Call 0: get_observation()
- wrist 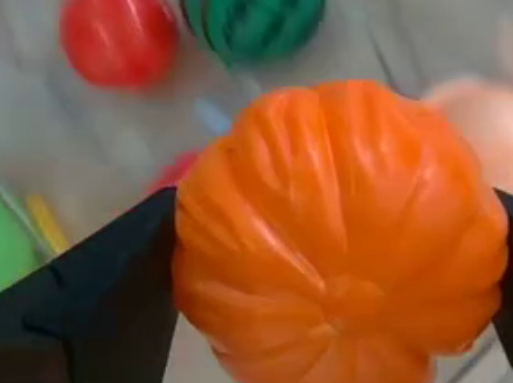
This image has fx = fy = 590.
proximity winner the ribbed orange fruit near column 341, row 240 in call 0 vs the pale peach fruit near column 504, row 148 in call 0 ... the ribbed orange fruit
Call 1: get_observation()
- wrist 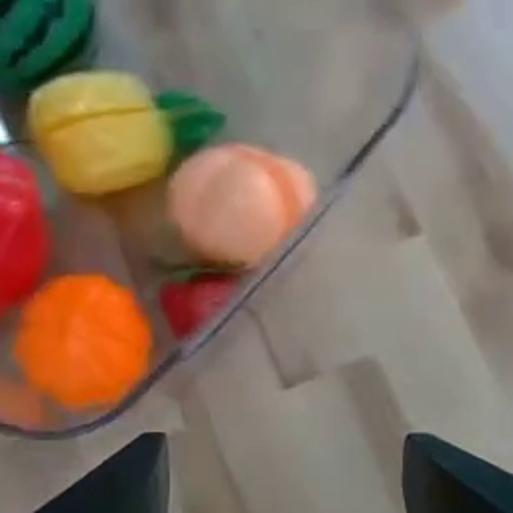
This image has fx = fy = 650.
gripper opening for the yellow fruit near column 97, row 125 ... 5.5 cm
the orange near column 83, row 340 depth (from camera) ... 23.5 cm
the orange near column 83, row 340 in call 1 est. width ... 5.1 cm
